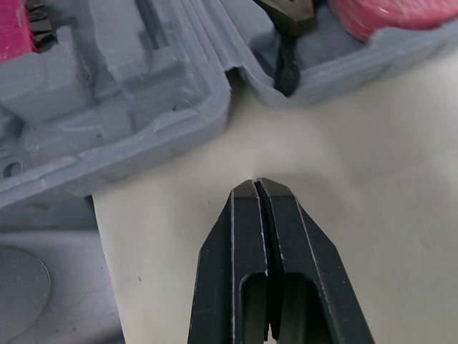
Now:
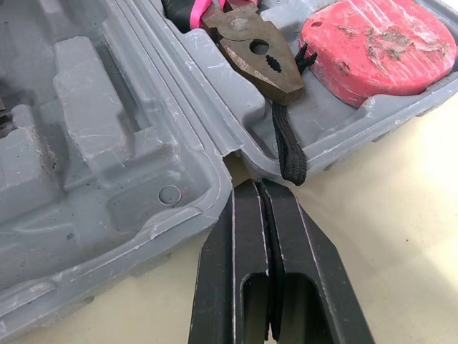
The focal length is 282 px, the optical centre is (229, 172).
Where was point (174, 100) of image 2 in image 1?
moved
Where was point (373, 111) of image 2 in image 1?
moved
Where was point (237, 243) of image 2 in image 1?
on the gripper
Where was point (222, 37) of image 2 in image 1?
out of view
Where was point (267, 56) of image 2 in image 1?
out of view
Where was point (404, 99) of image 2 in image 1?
moved
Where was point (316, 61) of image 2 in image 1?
out of view
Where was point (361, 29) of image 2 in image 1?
out of view
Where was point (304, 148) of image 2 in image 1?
moved
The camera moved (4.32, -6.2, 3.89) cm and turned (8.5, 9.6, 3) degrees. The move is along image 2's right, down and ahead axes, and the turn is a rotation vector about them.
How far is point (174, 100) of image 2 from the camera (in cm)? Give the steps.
In image 1: it moved, so can't triangulate
Depth ≈ 10.5 cm
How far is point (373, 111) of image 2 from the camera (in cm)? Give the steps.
In image 1: it moved, so can't triangulate
Depth ≈ 9.5 cm
